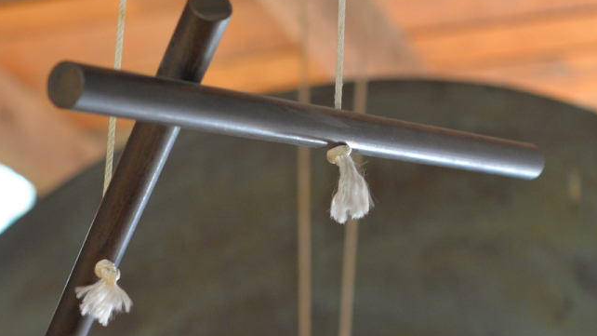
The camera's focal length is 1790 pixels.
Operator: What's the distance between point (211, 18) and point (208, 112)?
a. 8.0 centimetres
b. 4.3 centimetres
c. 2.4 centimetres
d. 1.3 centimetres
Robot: b
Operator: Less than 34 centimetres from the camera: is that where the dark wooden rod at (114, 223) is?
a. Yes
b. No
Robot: b
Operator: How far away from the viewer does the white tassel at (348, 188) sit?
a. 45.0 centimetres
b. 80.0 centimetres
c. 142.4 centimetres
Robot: b
